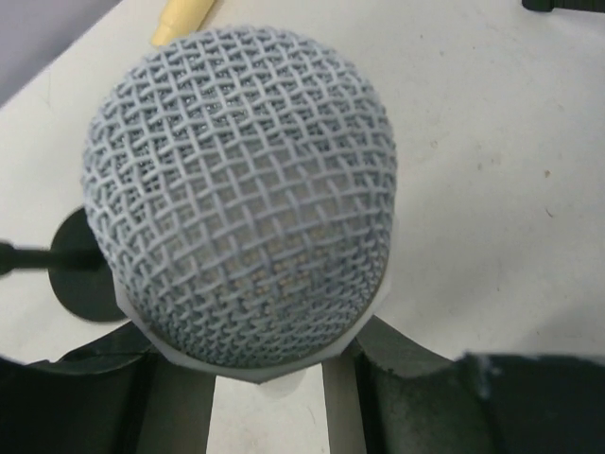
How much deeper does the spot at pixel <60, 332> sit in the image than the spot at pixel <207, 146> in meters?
0.300 m.
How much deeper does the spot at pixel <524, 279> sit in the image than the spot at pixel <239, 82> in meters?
0.234 m.
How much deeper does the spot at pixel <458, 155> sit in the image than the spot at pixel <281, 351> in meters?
0.243 m.
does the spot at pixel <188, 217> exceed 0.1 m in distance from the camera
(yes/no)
No.
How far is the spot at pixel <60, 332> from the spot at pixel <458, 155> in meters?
0.377 m.
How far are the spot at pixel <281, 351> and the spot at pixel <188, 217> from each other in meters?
0.030 m.
